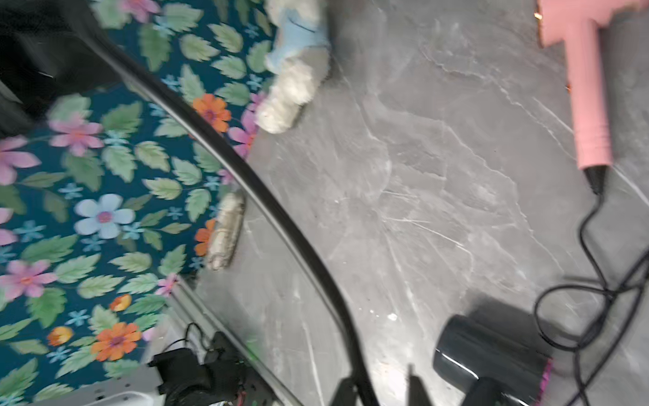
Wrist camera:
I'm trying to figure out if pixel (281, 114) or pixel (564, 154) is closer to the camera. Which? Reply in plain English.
Pixel (564, 154), it seems.

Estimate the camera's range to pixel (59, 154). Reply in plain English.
Maybe 62.8 cm.

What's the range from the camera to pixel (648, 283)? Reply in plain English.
Approximately 26.8 cm.

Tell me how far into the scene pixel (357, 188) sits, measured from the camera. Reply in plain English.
Its depth is about 54.2 cm.

